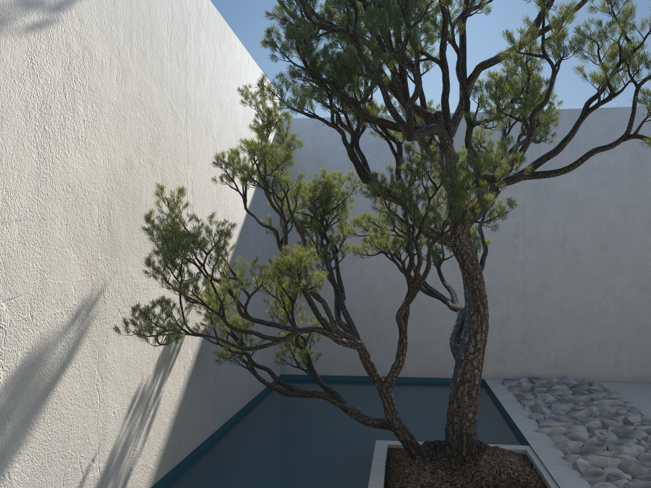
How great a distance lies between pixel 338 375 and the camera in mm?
6303

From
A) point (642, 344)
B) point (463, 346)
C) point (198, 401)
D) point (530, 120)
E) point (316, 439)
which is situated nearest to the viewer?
point (530, 120)

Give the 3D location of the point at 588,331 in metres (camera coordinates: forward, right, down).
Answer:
(5.98, 2.66, 0.89)

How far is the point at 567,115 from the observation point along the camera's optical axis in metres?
6.10

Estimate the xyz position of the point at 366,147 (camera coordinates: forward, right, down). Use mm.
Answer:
(6357, 434, -1018)

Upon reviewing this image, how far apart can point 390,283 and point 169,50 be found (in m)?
3.55

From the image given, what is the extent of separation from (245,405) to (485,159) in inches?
131

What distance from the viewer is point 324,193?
3.86 metres

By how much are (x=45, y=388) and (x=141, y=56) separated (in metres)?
1.74

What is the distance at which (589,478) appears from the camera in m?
3.17

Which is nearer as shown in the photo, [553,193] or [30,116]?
[30,116]

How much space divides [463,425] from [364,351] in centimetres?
67

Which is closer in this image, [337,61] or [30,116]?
[30,116]

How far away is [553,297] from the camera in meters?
6.04

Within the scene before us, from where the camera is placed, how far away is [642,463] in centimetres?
337

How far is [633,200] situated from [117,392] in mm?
5302

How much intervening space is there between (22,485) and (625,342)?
5.64 m

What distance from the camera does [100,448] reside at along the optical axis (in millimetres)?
2580

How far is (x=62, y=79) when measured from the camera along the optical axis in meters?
2.38

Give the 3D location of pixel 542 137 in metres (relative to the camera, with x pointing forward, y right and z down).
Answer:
(4.01, 1.45, -0.70)

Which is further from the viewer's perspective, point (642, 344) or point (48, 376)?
point (642, 344)

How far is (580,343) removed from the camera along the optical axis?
5.99m

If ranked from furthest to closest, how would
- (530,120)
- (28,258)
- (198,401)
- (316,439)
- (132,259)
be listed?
(316,439), (198,401), (132,259), (530,120), (28,258)
